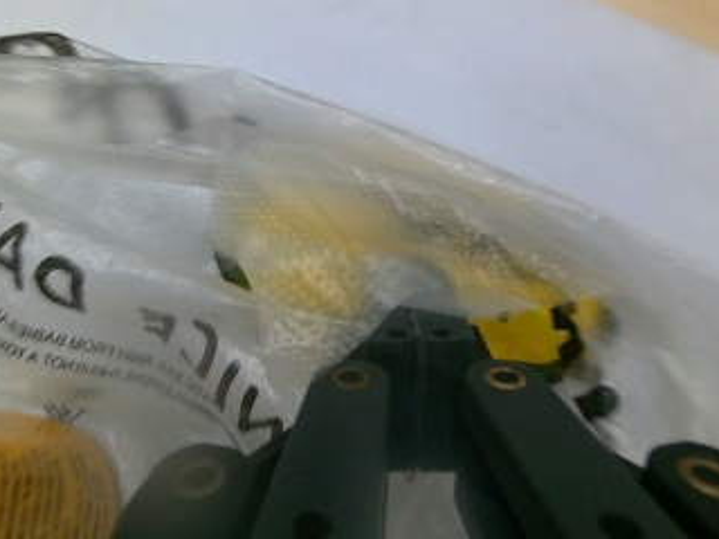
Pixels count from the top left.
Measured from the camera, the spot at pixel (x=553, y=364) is 11.5 centimetres away.
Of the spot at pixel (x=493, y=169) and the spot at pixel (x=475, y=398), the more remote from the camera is the spot at pixel (x=493, y=169).
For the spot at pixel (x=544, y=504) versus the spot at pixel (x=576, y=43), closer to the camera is the spot at pixel (x=544, y=504).
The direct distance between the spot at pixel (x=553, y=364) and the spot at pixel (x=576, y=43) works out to 13.0 centimetres.
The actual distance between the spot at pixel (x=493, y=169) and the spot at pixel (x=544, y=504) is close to 12.1 centimetres.
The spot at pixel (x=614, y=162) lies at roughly 15.7 centimetres from the camera.
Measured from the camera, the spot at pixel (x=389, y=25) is 19.5 centimetres away.
